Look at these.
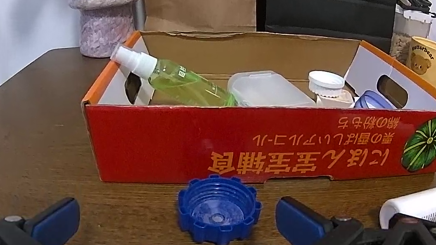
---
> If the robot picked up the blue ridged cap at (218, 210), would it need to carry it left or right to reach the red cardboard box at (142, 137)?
Left
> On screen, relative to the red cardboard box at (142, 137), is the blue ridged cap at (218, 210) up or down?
Down
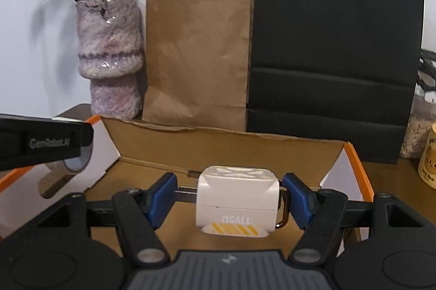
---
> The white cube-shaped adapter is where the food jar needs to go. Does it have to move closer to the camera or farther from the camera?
Closer
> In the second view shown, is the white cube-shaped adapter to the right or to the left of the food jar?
Left
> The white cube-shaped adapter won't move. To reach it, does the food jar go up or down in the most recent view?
Down
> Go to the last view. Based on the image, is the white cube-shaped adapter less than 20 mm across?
No
